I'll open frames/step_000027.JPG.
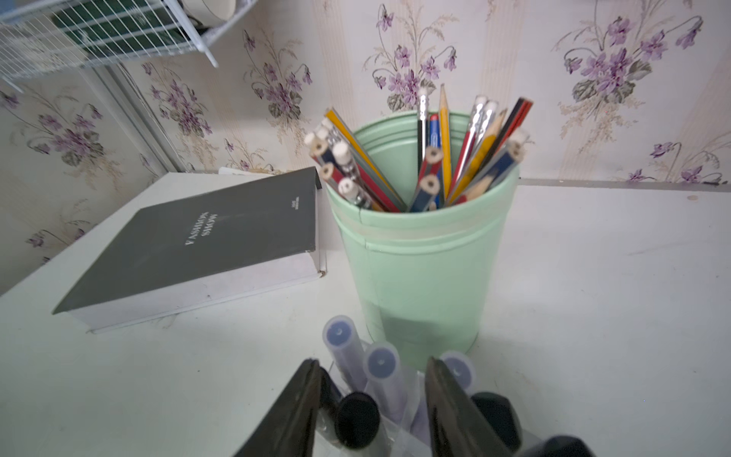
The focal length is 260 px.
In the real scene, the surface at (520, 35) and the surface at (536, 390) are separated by 34.1 centimetres, point to point.
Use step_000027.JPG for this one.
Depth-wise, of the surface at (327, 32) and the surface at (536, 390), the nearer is the surface at (536, 390).
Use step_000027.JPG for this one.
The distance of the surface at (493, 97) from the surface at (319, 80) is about 24.8 centimetres.
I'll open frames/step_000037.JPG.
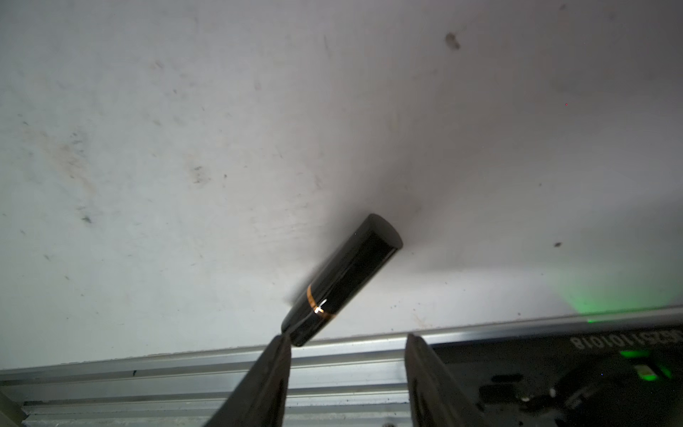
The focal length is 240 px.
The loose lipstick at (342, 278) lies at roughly 10.8 centimetres from the camera.
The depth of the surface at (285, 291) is 14.1 centimetres.
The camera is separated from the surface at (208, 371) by 18.1 centimetres.
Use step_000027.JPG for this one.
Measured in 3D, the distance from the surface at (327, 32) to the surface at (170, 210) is 31.5 centimetres.
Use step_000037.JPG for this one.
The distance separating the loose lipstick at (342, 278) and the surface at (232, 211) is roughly 6.6 centimetres.
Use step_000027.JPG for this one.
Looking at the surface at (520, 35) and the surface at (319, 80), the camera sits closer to the surface at (520, 35).
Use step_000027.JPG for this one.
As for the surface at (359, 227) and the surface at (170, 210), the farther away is the surface at (170, 210).
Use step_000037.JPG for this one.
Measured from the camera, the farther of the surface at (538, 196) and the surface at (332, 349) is the surface at (332, 349).
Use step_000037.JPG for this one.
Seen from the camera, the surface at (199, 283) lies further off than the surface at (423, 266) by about 2.5 centimetres.
